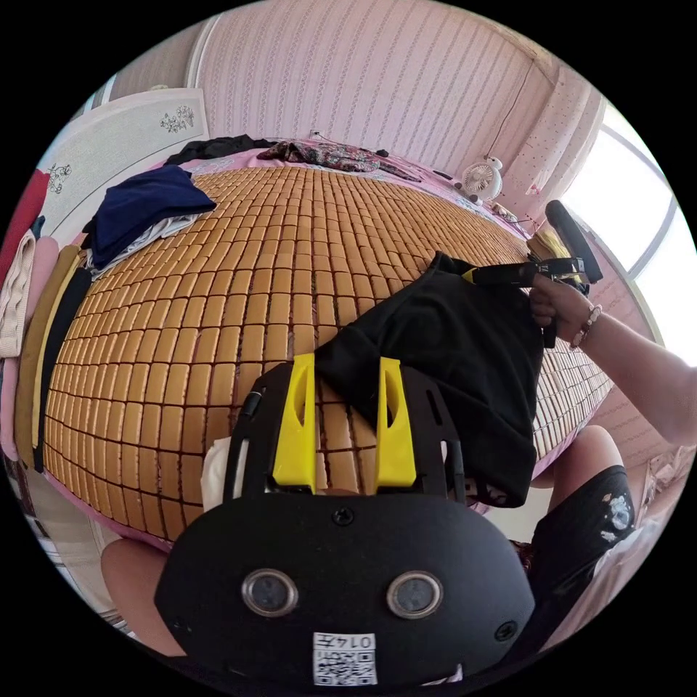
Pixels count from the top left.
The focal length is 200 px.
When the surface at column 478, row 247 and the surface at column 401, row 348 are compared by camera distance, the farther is the surface at column 478, row 247.
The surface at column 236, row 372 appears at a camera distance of 152 mm.
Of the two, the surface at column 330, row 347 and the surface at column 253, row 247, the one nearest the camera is the surface at column 330, row 347.
